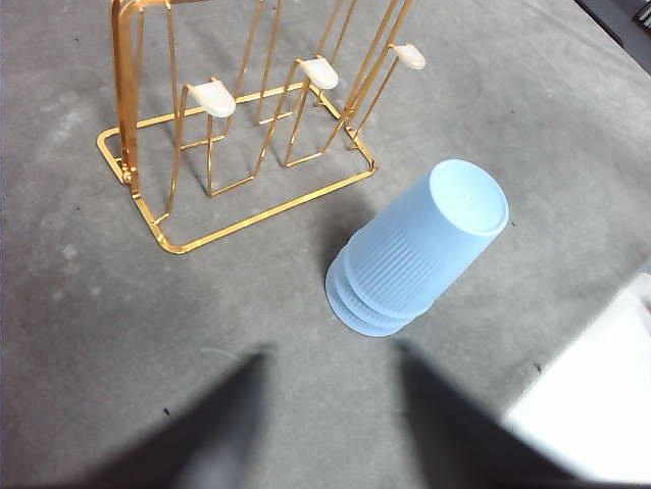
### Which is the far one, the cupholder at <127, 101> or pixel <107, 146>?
Pixel <107, 146>.

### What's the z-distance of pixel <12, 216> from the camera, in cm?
About 35.1 cm.

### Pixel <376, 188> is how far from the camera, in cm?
About 48.4 cm.

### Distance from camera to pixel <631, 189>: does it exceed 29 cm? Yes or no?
Yes.

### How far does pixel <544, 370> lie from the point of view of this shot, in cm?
About 43.7 cm.

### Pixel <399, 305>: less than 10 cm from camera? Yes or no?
No.

